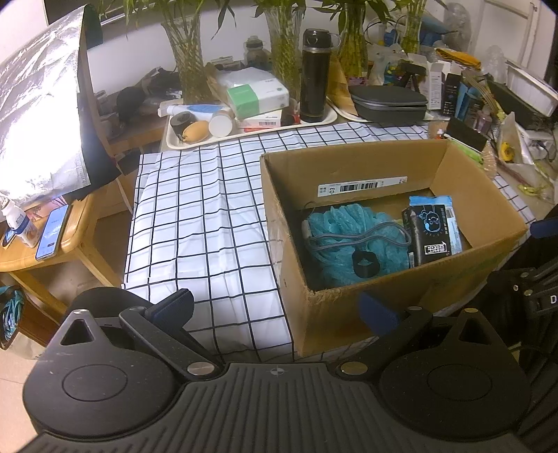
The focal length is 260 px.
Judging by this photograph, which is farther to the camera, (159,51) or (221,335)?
(159,51)

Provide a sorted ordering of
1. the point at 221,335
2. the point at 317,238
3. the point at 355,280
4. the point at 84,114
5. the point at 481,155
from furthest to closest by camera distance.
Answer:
the point at 481,155 > the point at 84,114 > the point at 221,335 > the point at 317,238 > the point at 355,280

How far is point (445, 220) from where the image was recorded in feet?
0.811

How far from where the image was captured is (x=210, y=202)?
0.445m

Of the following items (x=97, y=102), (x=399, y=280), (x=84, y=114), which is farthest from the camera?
(x=97, y=102)

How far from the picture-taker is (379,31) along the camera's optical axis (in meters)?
0.916

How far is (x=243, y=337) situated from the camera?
299mm

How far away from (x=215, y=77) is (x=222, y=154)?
0.960 ft

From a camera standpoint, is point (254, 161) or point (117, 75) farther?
point (117, 75)

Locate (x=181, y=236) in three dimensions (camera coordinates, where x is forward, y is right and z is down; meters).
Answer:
(0.400, -0.154, 0.006)

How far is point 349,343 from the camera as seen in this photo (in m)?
0.236

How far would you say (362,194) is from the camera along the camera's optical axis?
31.5 cm

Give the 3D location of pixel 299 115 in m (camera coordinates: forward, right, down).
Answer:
(0.616, 0.057, -0.300)

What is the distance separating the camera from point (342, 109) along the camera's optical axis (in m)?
0.637

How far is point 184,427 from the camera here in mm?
39

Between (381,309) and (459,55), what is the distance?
3.518 feet

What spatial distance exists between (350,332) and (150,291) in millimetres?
280

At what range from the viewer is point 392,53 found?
2.134ft

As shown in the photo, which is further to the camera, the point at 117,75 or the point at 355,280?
the point at 117,75

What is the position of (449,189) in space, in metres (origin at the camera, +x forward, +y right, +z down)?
(0.296, 0.237, -0.059)

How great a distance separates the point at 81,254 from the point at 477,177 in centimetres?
75.2

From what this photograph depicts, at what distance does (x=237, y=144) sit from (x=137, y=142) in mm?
519

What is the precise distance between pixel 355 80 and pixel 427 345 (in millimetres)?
797
